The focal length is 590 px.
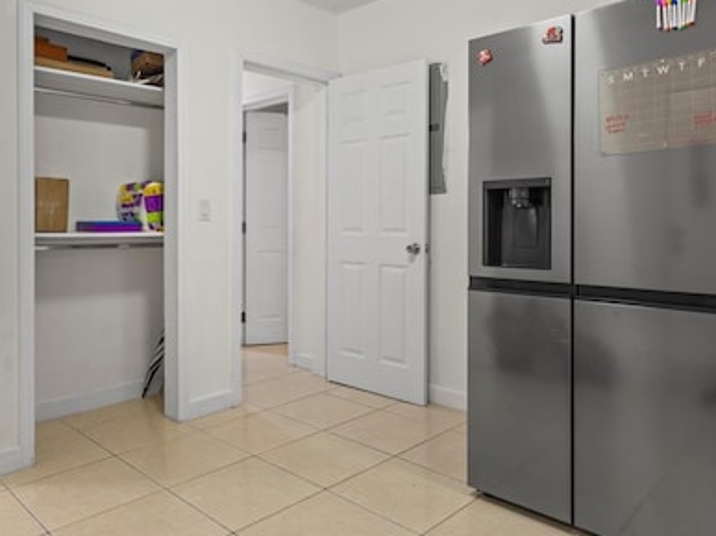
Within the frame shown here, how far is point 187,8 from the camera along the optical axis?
10.2 ft

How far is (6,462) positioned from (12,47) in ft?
6.00

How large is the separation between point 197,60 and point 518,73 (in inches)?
72.1

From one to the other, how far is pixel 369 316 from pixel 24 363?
2.04 meters

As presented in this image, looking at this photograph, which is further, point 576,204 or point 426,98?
point 426,98

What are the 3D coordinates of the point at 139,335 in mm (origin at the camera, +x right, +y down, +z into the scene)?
(-1386, 423, 3640)

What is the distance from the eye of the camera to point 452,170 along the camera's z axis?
3.52 m

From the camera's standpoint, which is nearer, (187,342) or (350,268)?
(187,342)

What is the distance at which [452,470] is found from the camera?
2737mm

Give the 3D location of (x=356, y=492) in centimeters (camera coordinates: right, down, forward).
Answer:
(-2, 91, 249)

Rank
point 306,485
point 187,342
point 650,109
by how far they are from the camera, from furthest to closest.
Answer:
1. point 187,342
2. point 306,485
3. point 650,109

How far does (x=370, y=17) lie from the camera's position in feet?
12.7

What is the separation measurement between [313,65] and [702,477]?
3091mm

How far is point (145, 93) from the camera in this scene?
3331mm

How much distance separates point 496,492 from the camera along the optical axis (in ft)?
7.89

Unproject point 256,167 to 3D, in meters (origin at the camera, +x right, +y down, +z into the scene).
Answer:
(-0.91, -0.90, 5.09)

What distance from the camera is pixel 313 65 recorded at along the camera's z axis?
3.86 m

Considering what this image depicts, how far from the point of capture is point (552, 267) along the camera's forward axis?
221cm

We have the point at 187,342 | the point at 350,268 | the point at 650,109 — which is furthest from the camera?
the point at 350,268

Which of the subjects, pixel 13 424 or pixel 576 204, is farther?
pixel 13 424

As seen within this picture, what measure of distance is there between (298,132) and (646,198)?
2825 mm

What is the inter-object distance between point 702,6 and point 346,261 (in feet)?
8.19

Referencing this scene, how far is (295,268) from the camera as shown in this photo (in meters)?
4.50
